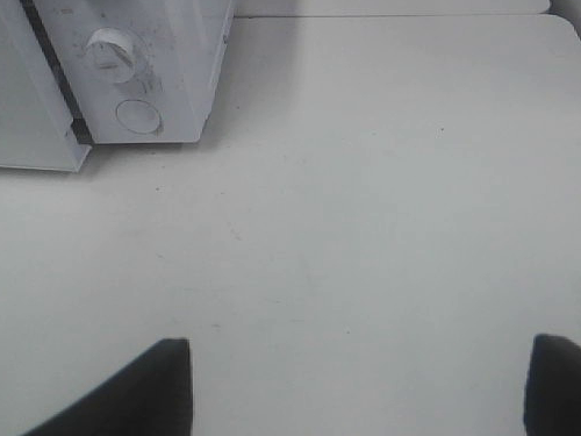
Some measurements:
From the hand's current position, the microwave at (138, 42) is to the left.
From the lens, the microwave is about 0.44 m away.
